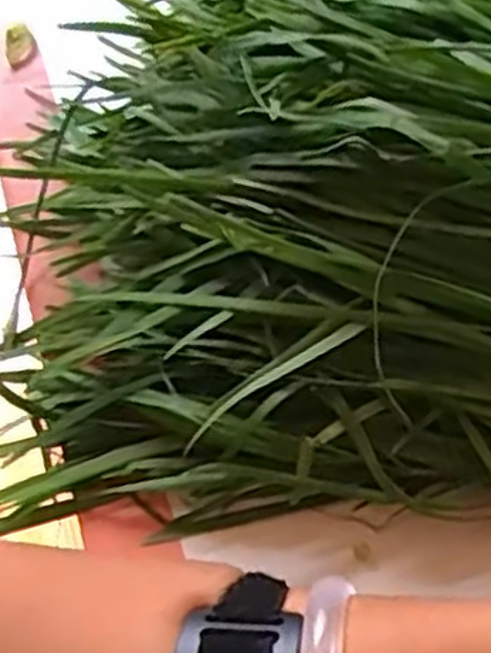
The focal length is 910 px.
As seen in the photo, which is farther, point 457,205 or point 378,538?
point 378,538

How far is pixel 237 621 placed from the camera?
26.7cm

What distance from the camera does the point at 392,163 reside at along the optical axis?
313mm

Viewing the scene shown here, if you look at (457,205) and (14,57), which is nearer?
(457,205)

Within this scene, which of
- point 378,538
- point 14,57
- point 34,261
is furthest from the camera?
point 14,57

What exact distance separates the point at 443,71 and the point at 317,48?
50 mm

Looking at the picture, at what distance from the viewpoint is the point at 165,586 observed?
0.28 meters

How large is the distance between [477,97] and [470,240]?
0.167 feet

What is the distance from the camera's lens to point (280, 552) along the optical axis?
34.0 cm

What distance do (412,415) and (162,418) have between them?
0.312 ft

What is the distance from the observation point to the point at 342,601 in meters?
0.27

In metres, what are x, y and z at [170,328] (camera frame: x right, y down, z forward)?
(-0.028, 0.001, 0.357)

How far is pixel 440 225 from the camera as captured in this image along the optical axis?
31.3cm

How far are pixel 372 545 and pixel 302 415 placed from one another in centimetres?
5.6

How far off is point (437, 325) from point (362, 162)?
0.06 metres

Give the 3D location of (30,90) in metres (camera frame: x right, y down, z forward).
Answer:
(-0.105, -0.117, 0.466)

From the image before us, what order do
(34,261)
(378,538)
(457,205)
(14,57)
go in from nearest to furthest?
(457,205) → (378,538) → (34,261) → (14,57)

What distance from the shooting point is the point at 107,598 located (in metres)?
0.27

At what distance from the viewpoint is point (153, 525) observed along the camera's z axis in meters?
0.35

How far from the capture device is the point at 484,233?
30.8 centimetres

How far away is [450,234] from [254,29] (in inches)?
4.71

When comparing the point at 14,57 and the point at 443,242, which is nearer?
the point at 443,242

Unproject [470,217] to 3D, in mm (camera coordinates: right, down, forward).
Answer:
(78, -38, 308)
